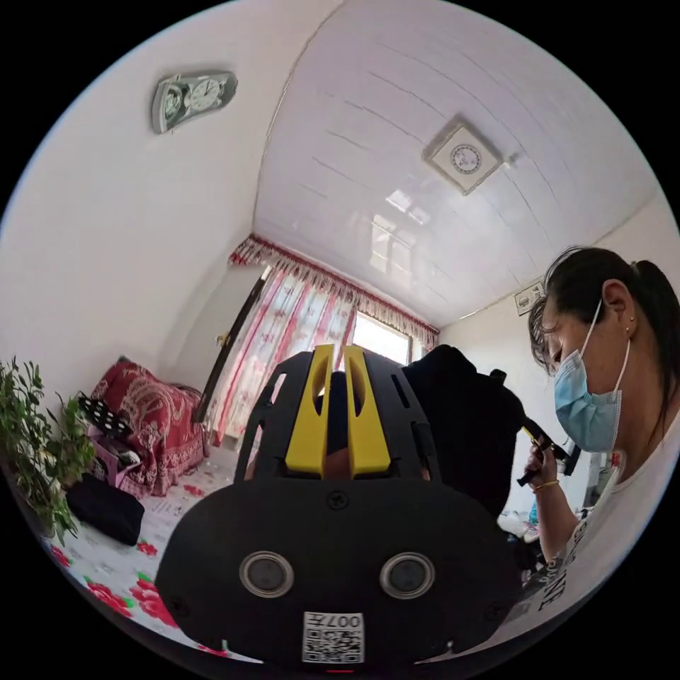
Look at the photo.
farther from viewpoint point (223, 481) vs point (299, 212):
Point (299, 212).
farther object (point (365, 469) | point (326, 259)):
Point (326, 259).
sensor-to-point (279, 236) distance:
8 feet.
